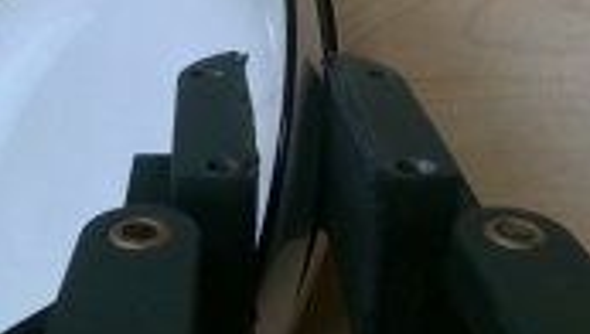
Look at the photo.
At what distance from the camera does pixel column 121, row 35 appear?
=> About 18.5 cm.
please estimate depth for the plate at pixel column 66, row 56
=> About 19.5 cm.
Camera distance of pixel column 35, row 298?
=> About 18.2 cm.
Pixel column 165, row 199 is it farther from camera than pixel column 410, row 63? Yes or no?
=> No.
